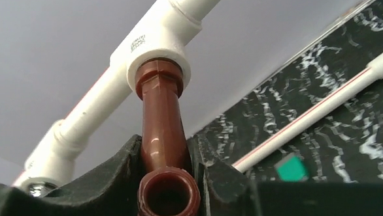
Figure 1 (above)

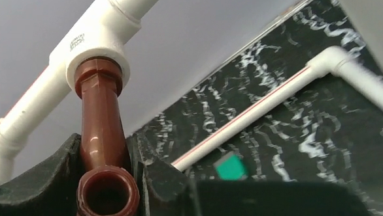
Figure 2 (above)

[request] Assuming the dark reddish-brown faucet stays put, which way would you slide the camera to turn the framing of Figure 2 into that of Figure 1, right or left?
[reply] left
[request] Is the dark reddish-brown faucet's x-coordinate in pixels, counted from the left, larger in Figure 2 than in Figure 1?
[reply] no
